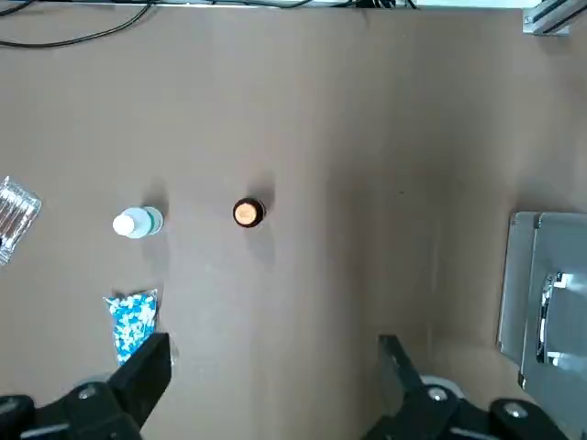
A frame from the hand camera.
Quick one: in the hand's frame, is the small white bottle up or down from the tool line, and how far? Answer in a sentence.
Go 0.011m up.
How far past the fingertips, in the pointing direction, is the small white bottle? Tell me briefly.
0.343m along the approach axis.
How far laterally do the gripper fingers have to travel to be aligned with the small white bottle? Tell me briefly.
Probably 0.223m to the left.
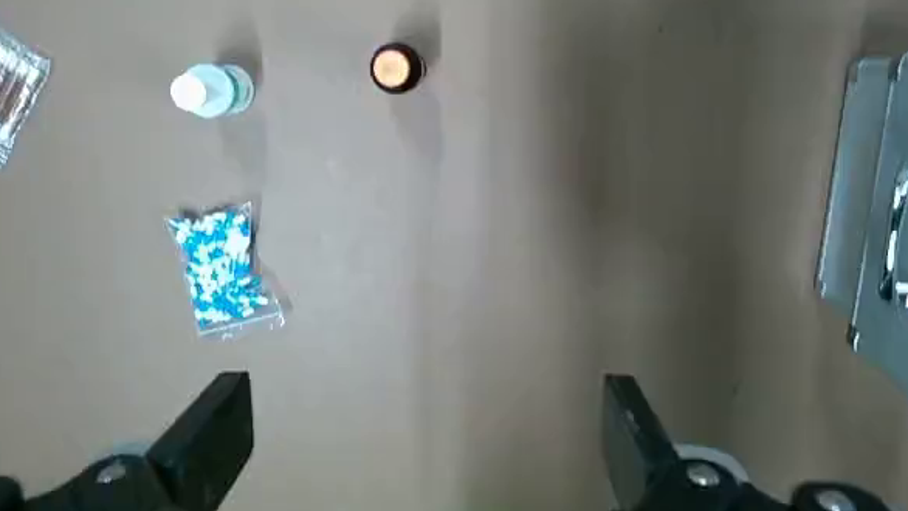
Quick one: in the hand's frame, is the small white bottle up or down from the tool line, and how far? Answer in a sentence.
Go 0.088m up.
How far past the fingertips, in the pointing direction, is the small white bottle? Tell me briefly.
0.361m along the approach axis.
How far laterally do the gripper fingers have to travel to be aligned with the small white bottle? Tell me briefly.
Probably 0.212m to the left.
